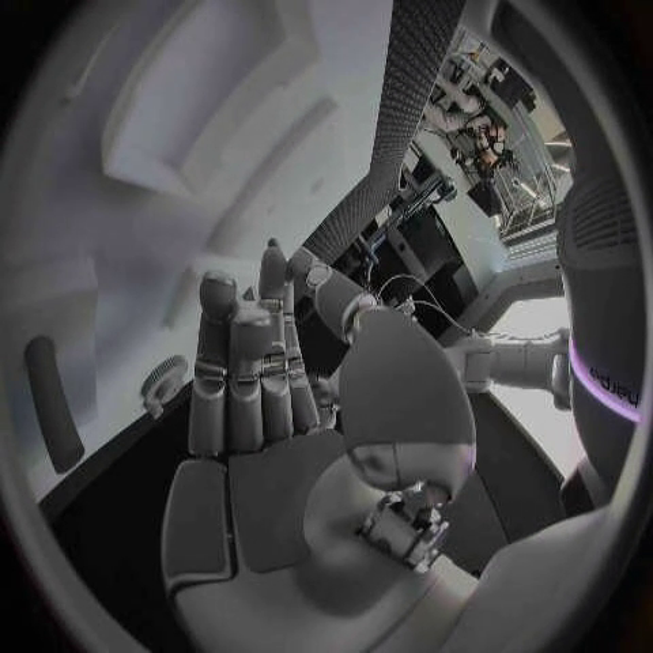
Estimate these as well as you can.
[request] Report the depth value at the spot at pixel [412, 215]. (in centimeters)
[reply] Its depth is about 108 centimeters.
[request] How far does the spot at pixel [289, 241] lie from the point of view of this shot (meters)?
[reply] The depth is 0.21 meters.
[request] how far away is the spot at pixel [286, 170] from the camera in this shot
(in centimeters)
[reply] 11 centimeters, roughly.
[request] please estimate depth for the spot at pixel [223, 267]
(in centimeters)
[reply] Its depth is about 14 centimeters.
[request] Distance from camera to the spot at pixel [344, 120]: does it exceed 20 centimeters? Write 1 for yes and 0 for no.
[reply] 0
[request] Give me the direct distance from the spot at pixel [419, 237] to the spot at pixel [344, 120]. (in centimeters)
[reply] Best guess: 119 centimeters.
